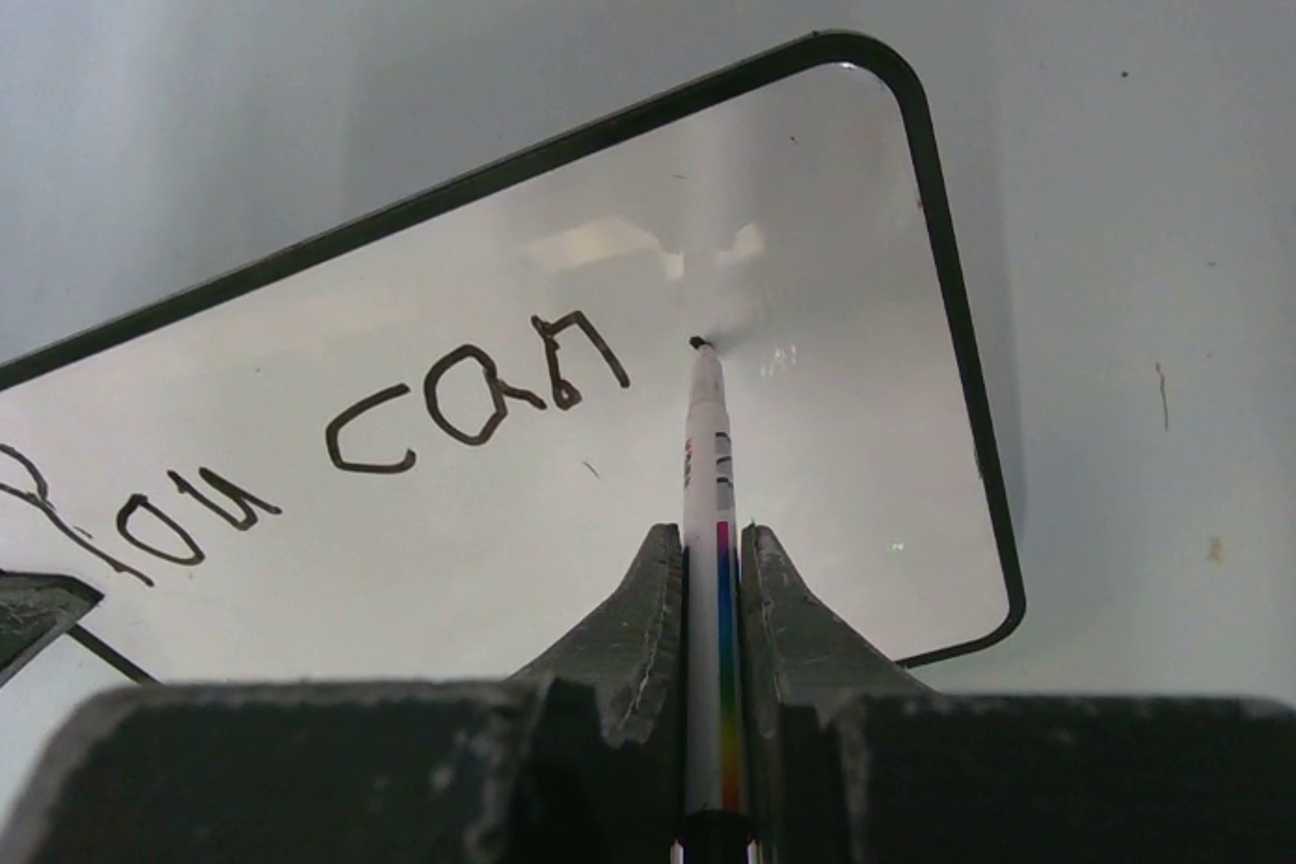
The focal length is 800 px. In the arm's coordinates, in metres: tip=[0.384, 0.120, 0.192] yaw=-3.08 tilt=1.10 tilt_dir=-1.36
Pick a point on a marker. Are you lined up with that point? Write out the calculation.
Marker: pixel (717, 829)
Spot straight below the gripper: (718, 541)
Offset right in the picture ≈ 0.017 m
Offset up in the picture ≈ -0.035 m
Picture right, in the arm's axes = (cos(yaw), sin(yaw)) = (cos(-3.08), sin(-3.08)) = (-0.998, -0.062)
Picture up, in the arm's axes = (-sin(yaw), cos(yaw)) = (0.062, -0.998)
Move = offset right * picture right + offset up * picture up = 0.017 * (-0.998, -0.062) + (-0.035) * (0.062, -0.998) = (-0.019, 0.034) m
Goal = tip + move = (0.384, 0.120) + (-0.019, 0.034) = (0.365, 0.154) m
Length of the move = sqrt((-0.019)^2 + 0.034^2) = 0.039 m
Lined up (within 0.02 m)? 0.039 >= 0.02, so no
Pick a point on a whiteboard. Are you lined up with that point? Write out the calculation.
Whiteboard: pixel (345, 457)
Spot straight below the gripper: (718, 541)
Offset right in the picture ≈ -0.115 m
Offset up in the picture ≈ 0.028 m
Picture right, in the arm's axes = (cos(yaw), sin(yaw)) = (cos(-3.08), sin(-3.08)) = (-0.998, -0.062)
Picture up, in the arm's axes = (-sin(yaw), cos(yaw)) = (0.062, -0.998)
Move = offset right * picture right + offset up * picture up = -0.115 * (-0.998, -0.062) + 0.028 * (0.062, -0.998) = (0.117, -0.021) m
Goal = tip + move = (0.384, 0.120) + (0.117, -0.021) = (0.501, 0.099) m
Length of the move = sqrt(0.117^2 + (-0.021)^2) = 0.119 m
Lined up (within 0.02 m)? 0.119 >= 0.02, so no
